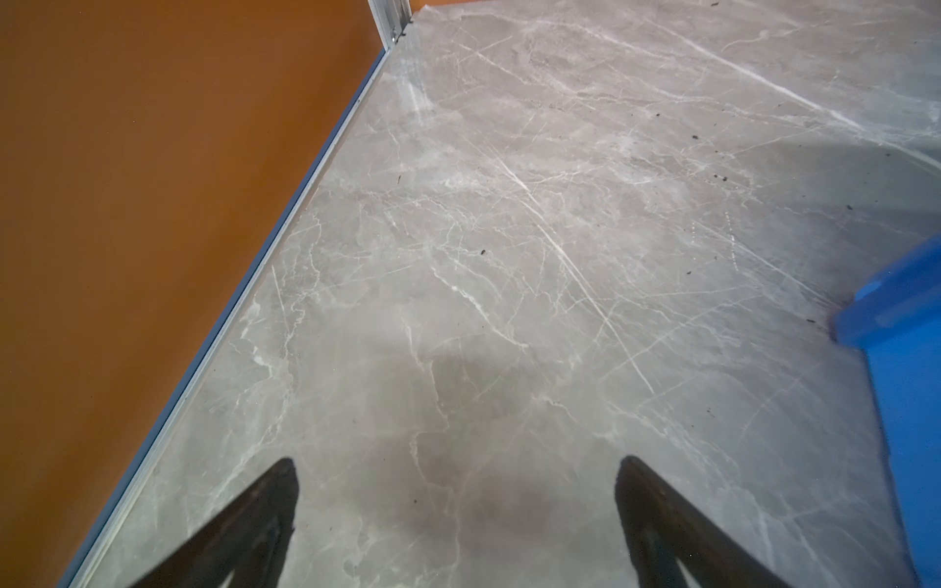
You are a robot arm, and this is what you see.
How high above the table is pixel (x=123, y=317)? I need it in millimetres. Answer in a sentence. Its height is 25 mm.
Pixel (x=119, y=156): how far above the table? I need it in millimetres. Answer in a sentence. It's 83 mm up.
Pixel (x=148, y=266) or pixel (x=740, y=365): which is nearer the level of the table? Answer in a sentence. Pixel (x=740, y=365) is lower.
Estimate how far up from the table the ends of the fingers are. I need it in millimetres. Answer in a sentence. The drop is 81 mm.
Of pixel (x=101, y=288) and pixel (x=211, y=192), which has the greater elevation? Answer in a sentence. It's pixel (x=101, y=288).
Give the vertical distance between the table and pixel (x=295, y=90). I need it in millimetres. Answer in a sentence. It's 21 mm up.
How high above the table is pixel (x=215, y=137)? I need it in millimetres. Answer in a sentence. It's 48 mm up.
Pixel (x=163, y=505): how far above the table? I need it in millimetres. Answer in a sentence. It's 0 mm up.
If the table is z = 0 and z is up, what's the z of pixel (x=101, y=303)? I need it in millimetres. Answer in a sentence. Its height is 41 mm.
